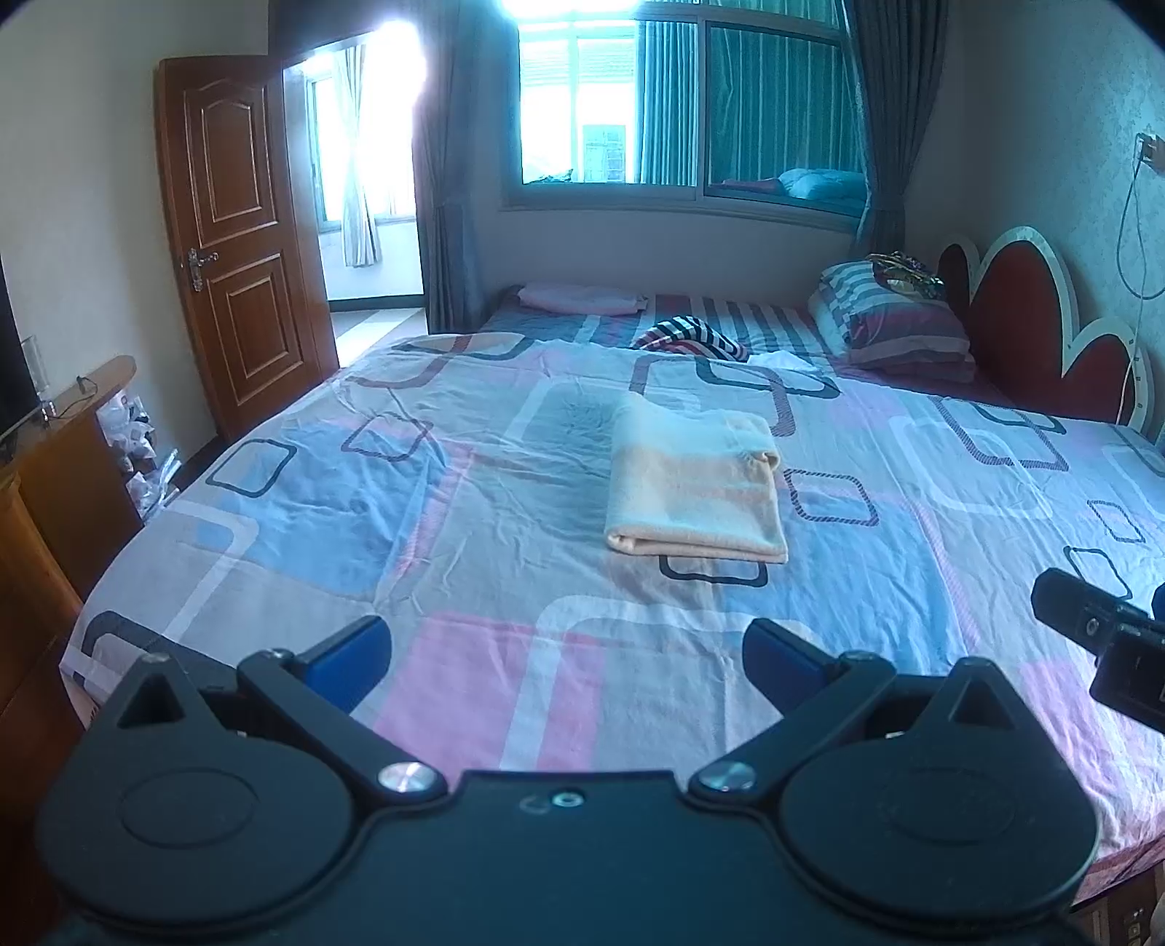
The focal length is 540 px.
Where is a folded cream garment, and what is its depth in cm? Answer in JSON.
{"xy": [696, 495], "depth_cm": 55.6}
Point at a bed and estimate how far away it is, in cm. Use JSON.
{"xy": [292, 466], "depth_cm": 61.2}
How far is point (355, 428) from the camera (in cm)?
69.5
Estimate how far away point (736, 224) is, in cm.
205.7
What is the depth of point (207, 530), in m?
0.507
